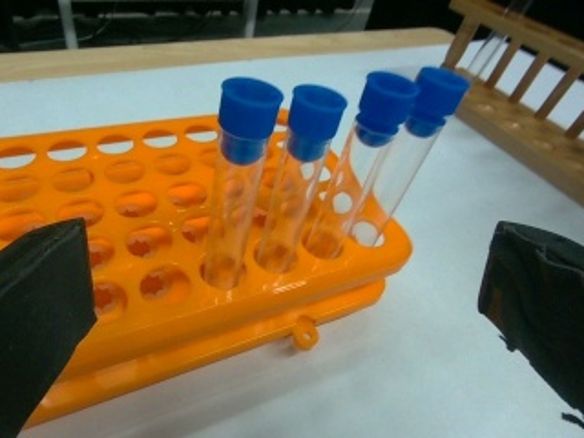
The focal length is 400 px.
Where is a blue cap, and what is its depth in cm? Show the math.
Pixel: (442, 86)
Endpoints: (416, 134), (449, 69)
Size in pixels = sqrt((449 - 416)^2 + (134 - 69)^2) = 73 px
Actual size: about 2.3 cm
Depth = focal length * actual size / size in pixels = 400 * 2.3 / 73 = 12.6 cm
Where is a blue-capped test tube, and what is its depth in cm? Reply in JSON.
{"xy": [252, 99], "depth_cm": 10.4}
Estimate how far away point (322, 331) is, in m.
0.19
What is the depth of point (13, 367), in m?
0.06
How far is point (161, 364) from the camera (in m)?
0.15
